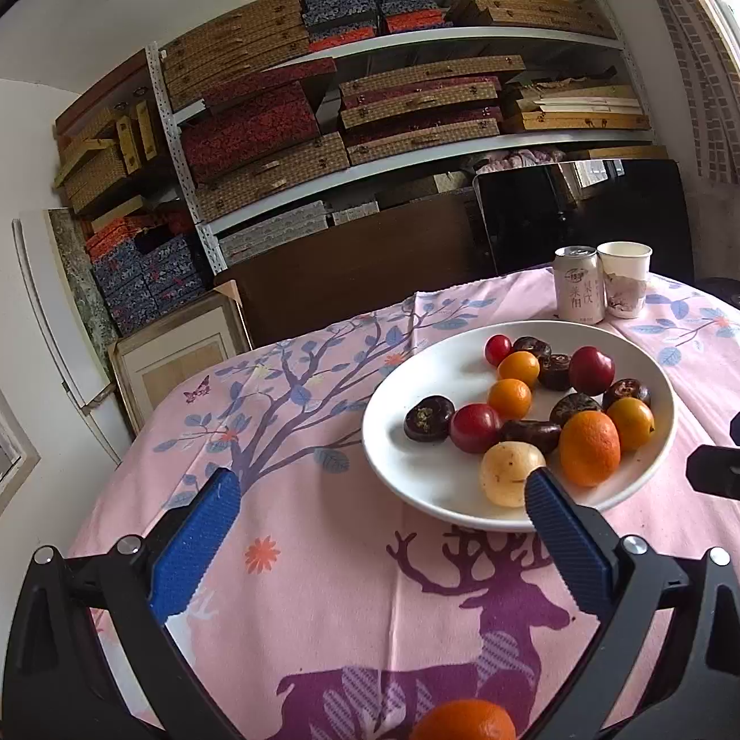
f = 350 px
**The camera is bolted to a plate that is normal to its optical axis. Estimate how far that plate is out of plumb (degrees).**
27°.

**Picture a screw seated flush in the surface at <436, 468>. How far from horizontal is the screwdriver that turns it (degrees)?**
83°.

